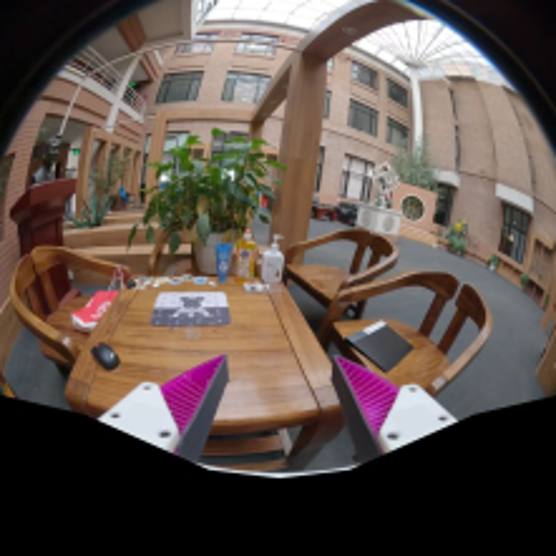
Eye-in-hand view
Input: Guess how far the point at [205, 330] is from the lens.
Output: 58.9 cm
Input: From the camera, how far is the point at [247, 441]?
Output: 69.5 cm
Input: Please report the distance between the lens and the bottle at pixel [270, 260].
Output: 89.6 cm
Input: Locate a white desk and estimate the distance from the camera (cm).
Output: The camera can't see the white desk from here.
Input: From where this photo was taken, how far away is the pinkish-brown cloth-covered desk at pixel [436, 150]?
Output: I can't spot any pinkish-brown cloth-covered desk.
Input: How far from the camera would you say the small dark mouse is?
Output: 37.4 cm
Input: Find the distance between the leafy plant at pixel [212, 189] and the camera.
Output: 120.8 cm
